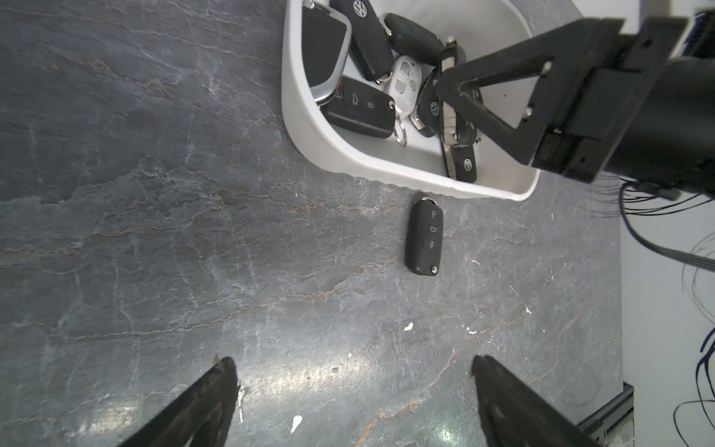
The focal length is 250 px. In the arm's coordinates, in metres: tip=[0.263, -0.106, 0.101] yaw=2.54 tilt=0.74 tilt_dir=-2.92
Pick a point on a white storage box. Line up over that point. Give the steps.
White storage box: at (485, 24)
Spot straight below the gripper: (282, 308)
Offset right in the image ≈ 0.174 m
Offset up in the image ≈ 0.235 m
Image right, in the arm's axes = (cos(yaw), sin(yaw)) = (cos(2.54), sin(2.54)) = (-0.824, 0.566)
Image up, in the arm's axes = (-sin(yaw), cos(yaw)) = (-0.566, -0.824)
Move = offset right · image right + offset up · image up = 0.174 · (-0.824, 0.566) + 0.235 · (-0.566, -0.824) = (-0.276, -0.095) m
New position = tip + move = (0.263, -0.106) + (-0.276, -0.095) = (-0.013, -0.201) m
Distance to move = √((-0.276)² + (-0.095)²) = 0.292 m
Lined up to begin with (within 0.02 m)? 0.292 ≥ 0.02, so no
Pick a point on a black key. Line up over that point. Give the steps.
Black key: at (423, 250)
Spot straight below the gripper: (282, 308)
Offset right in the image ≈ 0.121 m
Offset up in the image ≈ 0.036 m
Image right, in the arm's axes = (cos(yaw), sin(yaw)) = (cos(2.54), sin(2.54)) = (-0.824, 0.566)
Image up, in the arm's axes = (-sin(yaw), cos(yaw)) = (-0.566, -0.824)
Move = offset right · image right + offset up · image up = 0.121 · (-0.824, 0.566) + 0.036 · (-0.566, -0.824) = (-0.120, 0.039) m
New position = tip + move = (0.263, -0.106) + (-0.120, 0.039) = (0.143, -0.067) m
Distance to move = √((-0.120)² + 0.039²) = 0.126 m
Lined up to begin with (within 0.02 m)? 0.126 ≥ 0.02, so no
